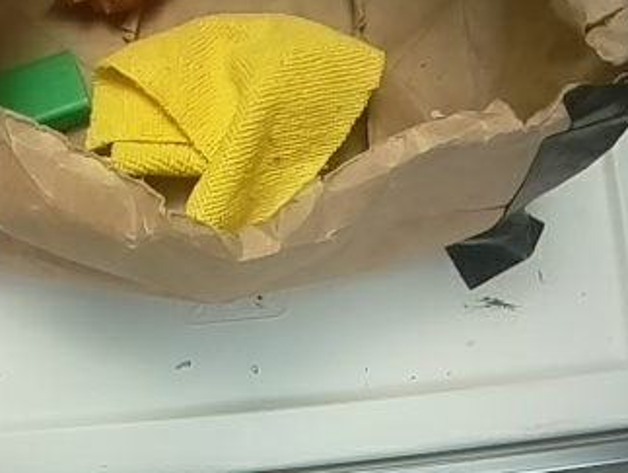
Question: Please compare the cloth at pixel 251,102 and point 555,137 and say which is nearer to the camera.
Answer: point 555,137

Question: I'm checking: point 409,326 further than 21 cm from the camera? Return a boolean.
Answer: true

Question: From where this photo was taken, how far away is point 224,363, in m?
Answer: 0.276 m

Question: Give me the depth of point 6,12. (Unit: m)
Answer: 0.282 m

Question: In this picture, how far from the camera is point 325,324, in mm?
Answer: 288 mm

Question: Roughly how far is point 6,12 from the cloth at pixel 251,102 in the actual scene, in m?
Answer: 0.129 m

